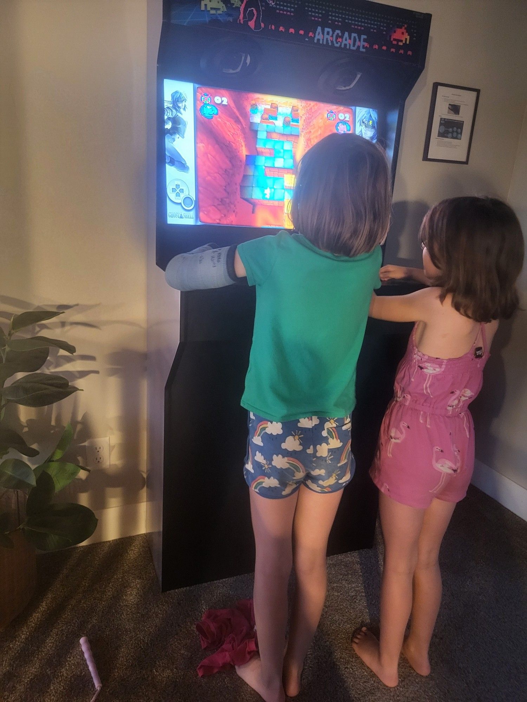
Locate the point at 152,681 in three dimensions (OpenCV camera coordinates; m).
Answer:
(-0.31, 0.93, 1.36)

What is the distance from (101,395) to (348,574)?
115 centimetres

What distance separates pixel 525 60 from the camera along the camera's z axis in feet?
6.81

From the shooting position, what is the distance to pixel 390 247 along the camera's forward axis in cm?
208

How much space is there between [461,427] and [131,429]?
1.18 m

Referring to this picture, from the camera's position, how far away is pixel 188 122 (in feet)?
4.40

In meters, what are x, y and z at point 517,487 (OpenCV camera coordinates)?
(1.20, 0.65, 2.29)

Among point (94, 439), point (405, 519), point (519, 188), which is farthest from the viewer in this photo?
point (519, 188)

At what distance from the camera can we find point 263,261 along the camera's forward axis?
3.24ft

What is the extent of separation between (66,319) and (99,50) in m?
0.85

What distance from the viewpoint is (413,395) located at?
1276 mm

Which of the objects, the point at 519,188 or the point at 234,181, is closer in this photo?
the point at 234,181

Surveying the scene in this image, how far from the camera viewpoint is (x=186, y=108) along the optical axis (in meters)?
1.33

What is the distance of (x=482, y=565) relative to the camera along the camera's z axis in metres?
1.94

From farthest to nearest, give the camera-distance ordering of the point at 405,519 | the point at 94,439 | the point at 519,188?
the point at 519,188
the point at 94,439
the point at 405,519

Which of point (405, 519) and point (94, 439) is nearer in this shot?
point (405, 519)

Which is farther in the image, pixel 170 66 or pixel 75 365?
pixel 75 365

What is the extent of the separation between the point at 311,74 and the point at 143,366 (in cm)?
113

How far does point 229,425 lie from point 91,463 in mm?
634

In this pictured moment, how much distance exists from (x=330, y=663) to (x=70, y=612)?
84cm

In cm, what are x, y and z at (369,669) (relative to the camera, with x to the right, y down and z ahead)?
(32, 96, 145)

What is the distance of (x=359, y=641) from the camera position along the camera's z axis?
1507mm

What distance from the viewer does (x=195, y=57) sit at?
129 centimetres
